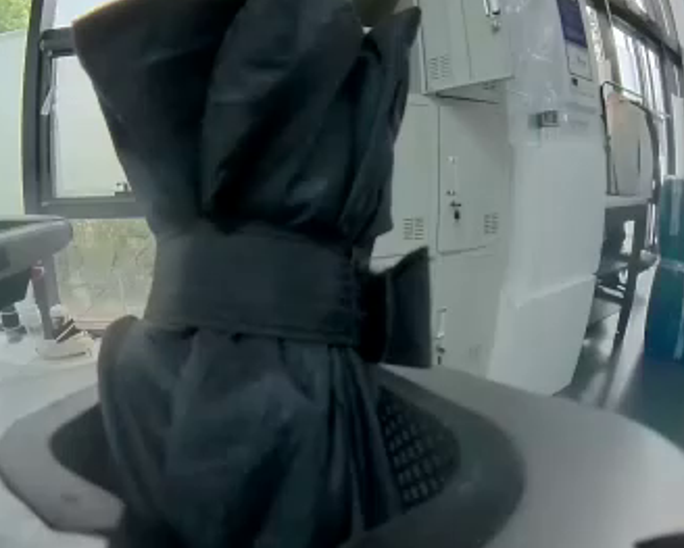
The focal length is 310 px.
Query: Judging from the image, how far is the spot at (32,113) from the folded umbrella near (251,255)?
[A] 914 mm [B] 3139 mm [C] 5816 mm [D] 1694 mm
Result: D
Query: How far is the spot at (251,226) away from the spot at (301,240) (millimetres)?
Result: 14 mm
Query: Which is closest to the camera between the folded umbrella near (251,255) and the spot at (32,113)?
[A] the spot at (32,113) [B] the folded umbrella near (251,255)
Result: B
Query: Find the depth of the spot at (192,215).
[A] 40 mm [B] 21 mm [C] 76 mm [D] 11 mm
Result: C
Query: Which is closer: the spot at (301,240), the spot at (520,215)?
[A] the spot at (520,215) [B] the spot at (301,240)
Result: B
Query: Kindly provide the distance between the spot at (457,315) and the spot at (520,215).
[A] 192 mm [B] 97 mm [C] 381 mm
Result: C
